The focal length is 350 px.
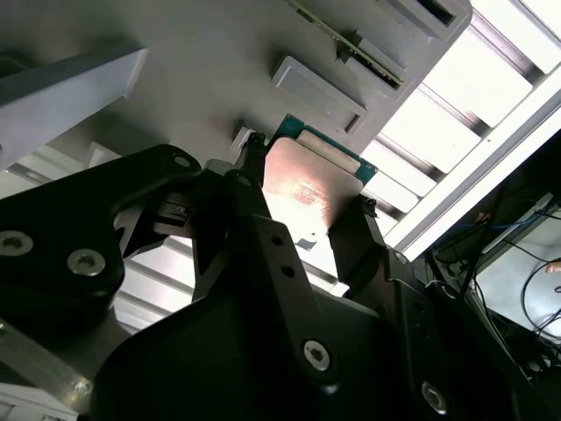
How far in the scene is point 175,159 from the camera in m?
0.106

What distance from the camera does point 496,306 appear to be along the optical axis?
131.3cm

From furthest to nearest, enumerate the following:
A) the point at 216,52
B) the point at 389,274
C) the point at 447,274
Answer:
1. the point at 447,274
2. the point at 216,52
3. the point at 389,274

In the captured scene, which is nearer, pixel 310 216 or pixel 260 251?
pixel 260 251

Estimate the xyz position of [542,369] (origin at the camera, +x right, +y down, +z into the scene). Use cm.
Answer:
(124.6, 76.1, 162.8)

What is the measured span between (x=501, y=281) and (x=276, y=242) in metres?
1.425

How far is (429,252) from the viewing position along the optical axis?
1.230 meters

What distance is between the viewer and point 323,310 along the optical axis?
81mm

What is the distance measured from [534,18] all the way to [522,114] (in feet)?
0.180

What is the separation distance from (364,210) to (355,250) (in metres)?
0.017

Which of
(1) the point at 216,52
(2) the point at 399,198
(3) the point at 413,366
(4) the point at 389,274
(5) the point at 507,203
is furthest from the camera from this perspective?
(5) the point at 507,203

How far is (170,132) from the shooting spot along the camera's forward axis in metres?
0.222

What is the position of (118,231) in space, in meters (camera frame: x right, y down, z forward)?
(-0.041, 0.006, 0.089)

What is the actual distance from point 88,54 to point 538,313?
66.13 inches

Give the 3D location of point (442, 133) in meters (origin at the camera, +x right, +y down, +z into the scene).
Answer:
(0.107, -0.049, 0.226)

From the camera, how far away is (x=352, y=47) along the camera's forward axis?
6.66 inches

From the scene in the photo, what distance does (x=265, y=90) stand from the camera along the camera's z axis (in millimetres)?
207

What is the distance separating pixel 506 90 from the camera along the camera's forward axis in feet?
0.690

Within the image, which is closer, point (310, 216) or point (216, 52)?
point (310, 216)

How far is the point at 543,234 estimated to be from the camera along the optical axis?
3.667ft

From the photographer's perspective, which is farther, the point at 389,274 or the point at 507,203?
the point at 507,203

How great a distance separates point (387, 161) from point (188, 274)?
0.185 meters

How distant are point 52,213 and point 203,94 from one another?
15.5 cm
